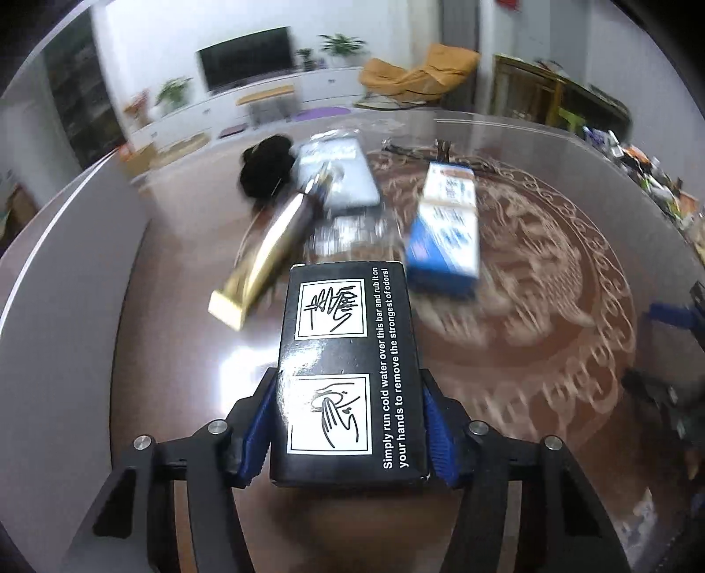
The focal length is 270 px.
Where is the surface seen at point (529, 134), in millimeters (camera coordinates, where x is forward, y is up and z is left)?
(367, 338, -364)

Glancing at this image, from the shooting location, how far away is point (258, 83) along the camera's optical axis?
1807 millimetres

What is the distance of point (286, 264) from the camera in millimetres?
191

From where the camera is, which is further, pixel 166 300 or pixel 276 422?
pixel 166 300

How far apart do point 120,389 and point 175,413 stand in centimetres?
6.0

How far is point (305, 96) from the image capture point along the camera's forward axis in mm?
2015

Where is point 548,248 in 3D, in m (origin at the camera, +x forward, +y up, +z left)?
(0.186, 0.049, -0.177)

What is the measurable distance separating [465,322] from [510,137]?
0.419 metres

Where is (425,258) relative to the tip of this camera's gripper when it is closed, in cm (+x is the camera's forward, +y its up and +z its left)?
(1.9, 6.2, -4.6)

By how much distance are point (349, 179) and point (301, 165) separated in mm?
66

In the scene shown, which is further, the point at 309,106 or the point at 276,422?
the point at 309,106

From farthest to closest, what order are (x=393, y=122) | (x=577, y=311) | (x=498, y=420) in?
(x=393, y=122)
(x=577, y=311)
(x=498, y=420)

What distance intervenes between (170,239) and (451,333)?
0.875 ft

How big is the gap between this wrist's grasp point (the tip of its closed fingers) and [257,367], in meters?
0.053

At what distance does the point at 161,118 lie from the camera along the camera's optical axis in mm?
1746

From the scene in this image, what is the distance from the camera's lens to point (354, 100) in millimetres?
2119

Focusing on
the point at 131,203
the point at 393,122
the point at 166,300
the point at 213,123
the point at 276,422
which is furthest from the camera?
the point at 213,123

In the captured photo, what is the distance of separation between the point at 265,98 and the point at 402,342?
2.714m

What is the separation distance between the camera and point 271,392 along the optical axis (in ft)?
0.313

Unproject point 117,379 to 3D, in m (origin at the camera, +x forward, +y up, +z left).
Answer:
(0.144, -0.056, 0.170)

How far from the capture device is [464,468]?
59mm

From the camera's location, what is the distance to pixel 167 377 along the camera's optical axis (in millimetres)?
145

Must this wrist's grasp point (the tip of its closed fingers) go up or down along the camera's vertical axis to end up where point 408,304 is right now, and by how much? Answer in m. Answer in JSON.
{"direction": "up", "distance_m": 0.035}

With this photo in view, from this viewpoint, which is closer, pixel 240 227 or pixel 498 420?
pixel 498 420

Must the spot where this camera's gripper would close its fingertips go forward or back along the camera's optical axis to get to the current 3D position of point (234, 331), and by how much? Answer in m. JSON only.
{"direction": "forward", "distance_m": 0.031}

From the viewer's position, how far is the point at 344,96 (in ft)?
6.828

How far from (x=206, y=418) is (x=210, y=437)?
0.256 ft
